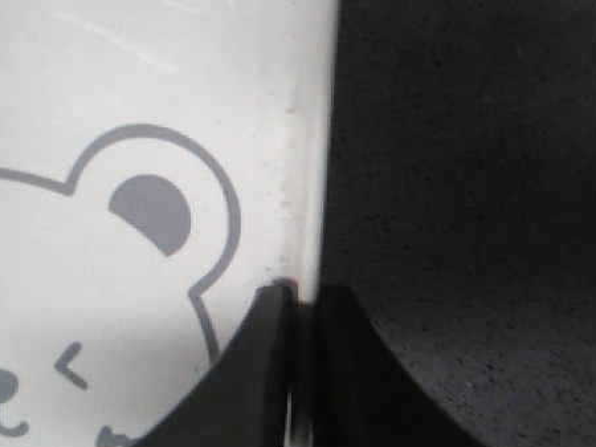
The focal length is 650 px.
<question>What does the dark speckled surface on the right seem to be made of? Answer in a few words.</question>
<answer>Stone or a stone-like material</answer>
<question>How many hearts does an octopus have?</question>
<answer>An octopus has three hearts.</answer>
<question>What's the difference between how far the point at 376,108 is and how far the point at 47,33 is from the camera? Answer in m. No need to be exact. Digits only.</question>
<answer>0.17</answer>
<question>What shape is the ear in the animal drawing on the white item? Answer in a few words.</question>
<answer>Rounded</answer>
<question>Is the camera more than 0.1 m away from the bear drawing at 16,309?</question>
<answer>yes</answer>
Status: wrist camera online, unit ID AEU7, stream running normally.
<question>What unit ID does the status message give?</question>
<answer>The unit ID is AEU7.</answer>
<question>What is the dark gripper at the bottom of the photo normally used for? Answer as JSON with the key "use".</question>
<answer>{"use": "grasping and holding objects"}</answer>
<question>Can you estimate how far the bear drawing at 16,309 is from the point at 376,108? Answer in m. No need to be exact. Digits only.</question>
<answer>0.20</answer>
